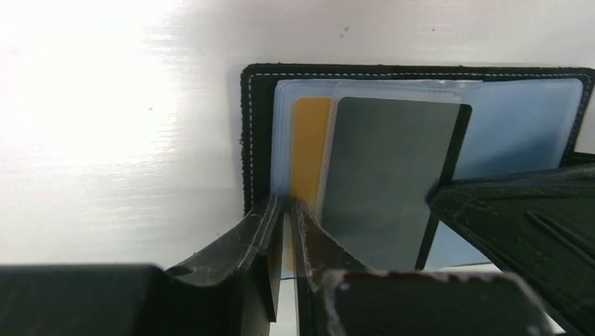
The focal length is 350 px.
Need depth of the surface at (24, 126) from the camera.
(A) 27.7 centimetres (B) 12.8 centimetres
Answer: (B)
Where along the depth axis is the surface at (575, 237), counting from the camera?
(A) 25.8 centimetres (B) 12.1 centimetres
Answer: (B)
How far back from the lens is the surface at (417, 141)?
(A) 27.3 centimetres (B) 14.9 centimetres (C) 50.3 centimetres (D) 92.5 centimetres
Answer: (B)
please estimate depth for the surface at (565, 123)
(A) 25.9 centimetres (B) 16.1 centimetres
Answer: (B)
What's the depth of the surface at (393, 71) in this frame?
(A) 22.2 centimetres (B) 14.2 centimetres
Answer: (B)
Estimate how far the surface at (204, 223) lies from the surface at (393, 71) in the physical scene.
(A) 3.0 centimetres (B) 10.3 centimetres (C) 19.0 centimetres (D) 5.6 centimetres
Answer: (B)
